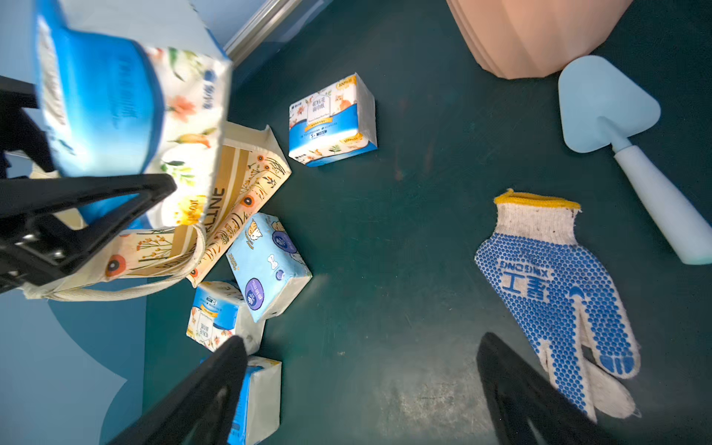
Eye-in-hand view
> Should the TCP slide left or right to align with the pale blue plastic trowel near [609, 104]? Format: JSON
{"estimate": "right"}
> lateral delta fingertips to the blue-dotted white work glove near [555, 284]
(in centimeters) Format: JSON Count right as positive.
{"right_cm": 19.8}
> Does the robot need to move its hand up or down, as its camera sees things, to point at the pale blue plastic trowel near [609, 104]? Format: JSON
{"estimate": "up"}
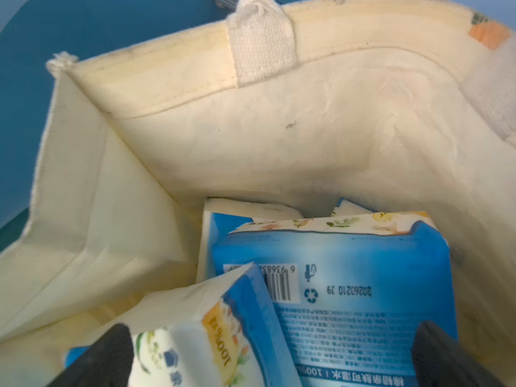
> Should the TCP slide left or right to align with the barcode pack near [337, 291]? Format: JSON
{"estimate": "right"}
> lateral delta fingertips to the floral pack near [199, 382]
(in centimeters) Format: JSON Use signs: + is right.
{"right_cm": -2.5}
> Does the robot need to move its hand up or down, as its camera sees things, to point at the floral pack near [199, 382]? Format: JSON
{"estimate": "down"}
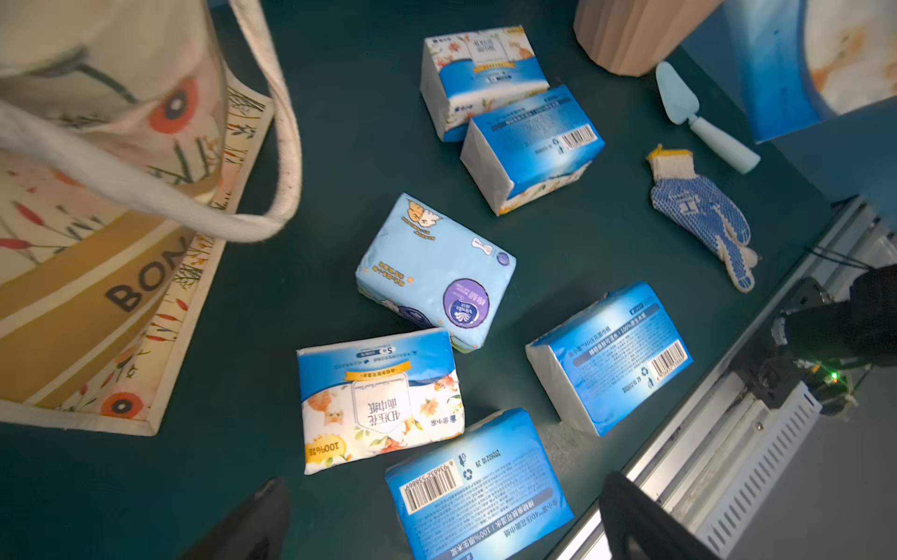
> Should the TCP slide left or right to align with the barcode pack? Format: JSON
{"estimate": "right"}
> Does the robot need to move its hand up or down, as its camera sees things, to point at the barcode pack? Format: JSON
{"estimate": "down"}
